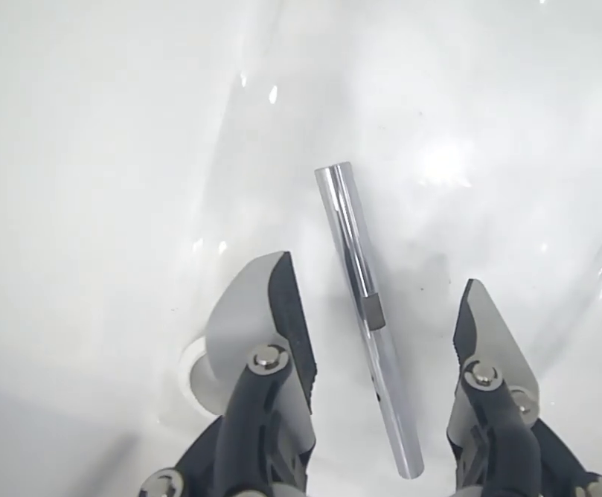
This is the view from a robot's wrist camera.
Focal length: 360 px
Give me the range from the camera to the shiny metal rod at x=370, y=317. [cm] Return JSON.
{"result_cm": 14.3}
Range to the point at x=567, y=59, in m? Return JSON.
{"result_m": 0.118}
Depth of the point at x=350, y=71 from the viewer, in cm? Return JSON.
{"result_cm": 13.3}
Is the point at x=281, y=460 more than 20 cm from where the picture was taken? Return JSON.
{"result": false}
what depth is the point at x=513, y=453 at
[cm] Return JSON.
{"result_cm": 6.2}
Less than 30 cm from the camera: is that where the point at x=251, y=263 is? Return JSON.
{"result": true}
